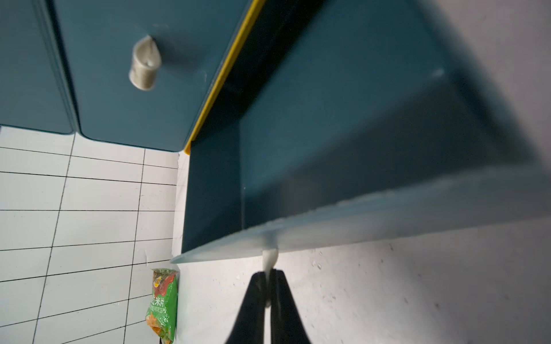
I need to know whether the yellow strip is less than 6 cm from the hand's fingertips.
no
